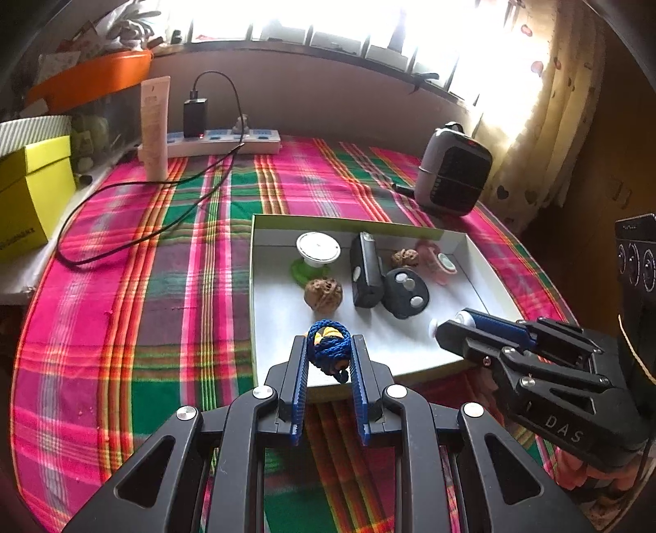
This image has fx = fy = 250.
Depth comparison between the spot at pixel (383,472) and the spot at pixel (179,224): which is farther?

The spot at pixel (179,224).

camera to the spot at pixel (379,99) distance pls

52 cm.

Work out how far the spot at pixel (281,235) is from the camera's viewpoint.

22 cm.

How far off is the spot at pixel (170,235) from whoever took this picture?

21 cm.

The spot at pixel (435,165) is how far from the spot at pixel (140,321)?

39 cm.

